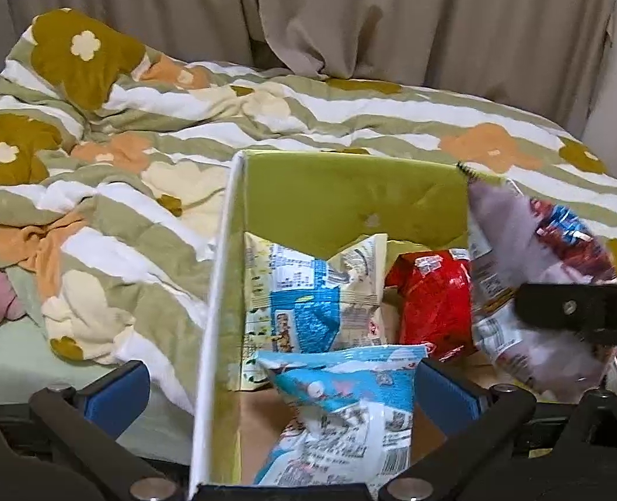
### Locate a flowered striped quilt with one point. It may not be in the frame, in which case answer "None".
column 149, row 163

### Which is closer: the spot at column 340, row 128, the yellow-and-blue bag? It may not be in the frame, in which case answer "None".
The yellow-and-blue bag

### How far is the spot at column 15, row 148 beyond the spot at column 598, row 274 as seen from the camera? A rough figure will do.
Around 57 cm

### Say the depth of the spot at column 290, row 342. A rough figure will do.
Around 29 cm

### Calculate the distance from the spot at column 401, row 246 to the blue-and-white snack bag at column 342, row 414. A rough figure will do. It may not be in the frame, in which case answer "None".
Around 20 cm

